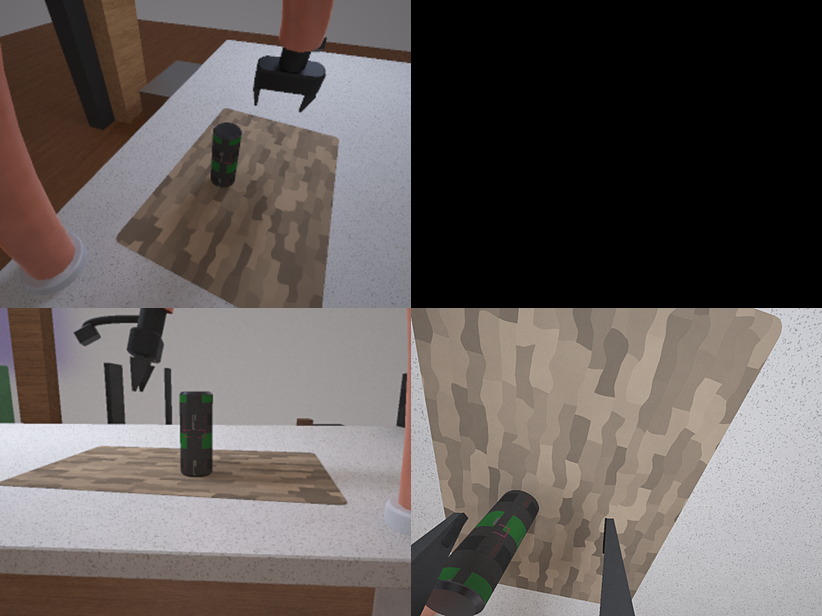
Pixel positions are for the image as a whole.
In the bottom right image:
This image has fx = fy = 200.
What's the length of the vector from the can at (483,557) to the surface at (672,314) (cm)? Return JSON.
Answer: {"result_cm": 28}
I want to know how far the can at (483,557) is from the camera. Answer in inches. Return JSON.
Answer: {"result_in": 7}
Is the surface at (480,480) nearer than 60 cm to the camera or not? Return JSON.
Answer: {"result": true}
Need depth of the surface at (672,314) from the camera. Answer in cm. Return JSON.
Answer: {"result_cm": 18}
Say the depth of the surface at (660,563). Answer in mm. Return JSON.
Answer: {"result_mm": 340}
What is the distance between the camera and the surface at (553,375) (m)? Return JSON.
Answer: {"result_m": 0.21}
